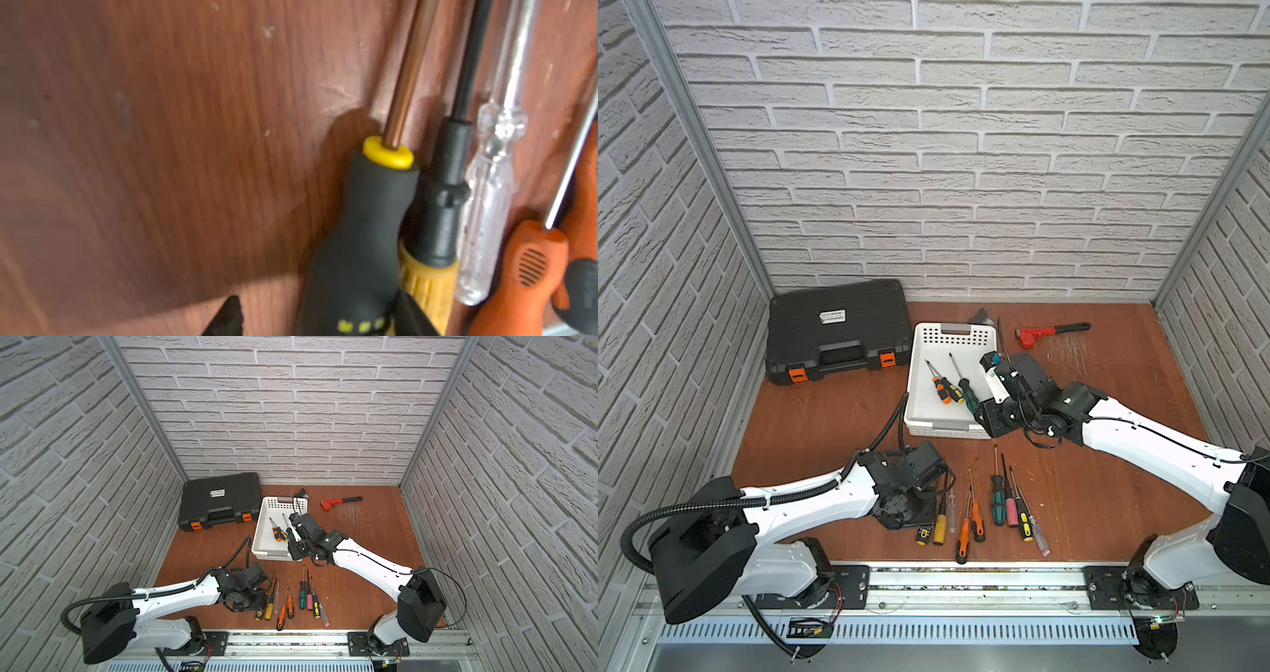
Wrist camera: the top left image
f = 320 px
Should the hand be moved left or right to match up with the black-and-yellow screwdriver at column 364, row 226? right
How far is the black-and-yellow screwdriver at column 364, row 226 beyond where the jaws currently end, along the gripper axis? 0.005 meters
